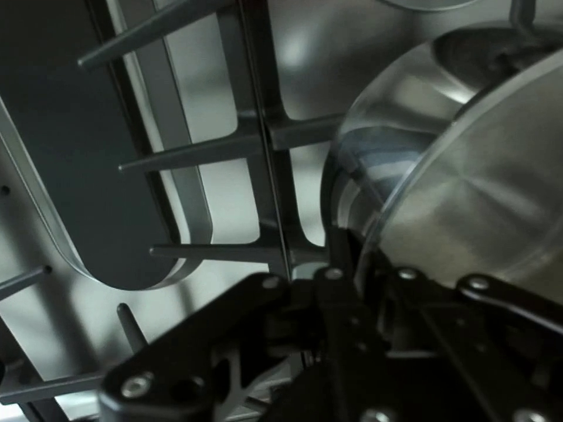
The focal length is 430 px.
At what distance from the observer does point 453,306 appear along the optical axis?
0.347 ft

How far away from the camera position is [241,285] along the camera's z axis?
0.391 ft

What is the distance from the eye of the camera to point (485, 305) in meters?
0.12

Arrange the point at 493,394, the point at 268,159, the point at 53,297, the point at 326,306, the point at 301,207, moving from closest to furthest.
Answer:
the point at 493,394, the point at 326,306, the point at 268,159, the point at 301,207, the point at 53,297

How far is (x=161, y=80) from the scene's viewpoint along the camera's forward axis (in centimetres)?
26.1

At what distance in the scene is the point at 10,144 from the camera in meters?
0.26

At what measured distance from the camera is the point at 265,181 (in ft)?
0.82

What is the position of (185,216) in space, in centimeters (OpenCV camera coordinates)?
(-6.9, 0.4, 30.4)

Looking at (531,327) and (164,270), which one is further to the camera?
(164,270)

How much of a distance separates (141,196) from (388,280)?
18.6 centimetres

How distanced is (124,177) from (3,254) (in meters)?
0.15

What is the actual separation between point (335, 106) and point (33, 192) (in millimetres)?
208

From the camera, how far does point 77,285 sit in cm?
37.6

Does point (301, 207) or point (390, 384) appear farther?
point (301, 207)

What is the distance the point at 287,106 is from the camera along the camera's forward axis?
0.26 m

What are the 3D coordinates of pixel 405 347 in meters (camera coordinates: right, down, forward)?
(0.034, 0.038, 0.119)

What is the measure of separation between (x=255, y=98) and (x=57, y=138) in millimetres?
120

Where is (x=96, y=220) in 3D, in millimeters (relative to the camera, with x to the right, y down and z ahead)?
(-121, 6, 278)

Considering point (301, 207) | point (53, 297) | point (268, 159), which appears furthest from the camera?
point (53, 297)

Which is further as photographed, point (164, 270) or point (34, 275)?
point (164, 270)

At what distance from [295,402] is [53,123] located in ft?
0.74

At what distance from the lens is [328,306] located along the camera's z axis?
0.346ft

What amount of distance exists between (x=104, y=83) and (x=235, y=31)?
8.2 centimetres
